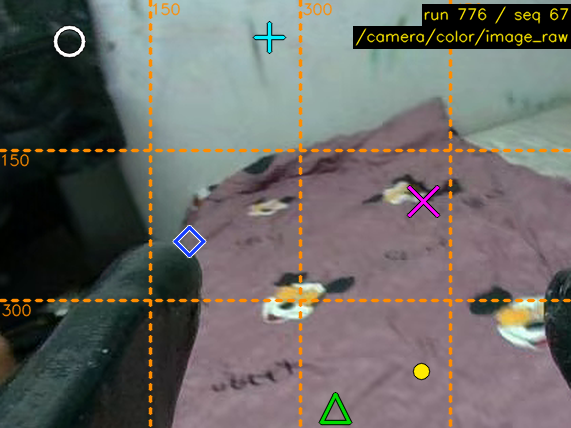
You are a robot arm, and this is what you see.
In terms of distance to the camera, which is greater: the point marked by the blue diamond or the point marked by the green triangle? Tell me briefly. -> That would be the point marked by the blue diamond.
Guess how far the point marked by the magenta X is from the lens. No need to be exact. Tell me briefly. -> The depth is 0.99 metres.
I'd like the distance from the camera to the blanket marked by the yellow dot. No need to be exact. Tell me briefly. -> 0.55 metres from the camera.
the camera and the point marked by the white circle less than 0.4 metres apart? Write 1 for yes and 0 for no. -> 0
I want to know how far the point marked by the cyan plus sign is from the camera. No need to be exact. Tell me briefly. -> Depth: 1.35 metres.
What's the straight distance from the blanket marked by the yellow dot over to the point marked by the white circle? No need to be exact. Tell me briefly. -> It's about 0.83 metres.
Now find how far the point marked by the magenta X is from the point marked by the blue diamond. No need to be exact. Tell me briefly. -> Around 0.48 metres.
